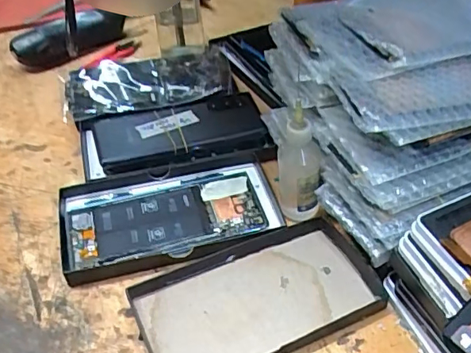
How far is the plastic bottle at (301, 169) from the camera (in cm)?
42.1
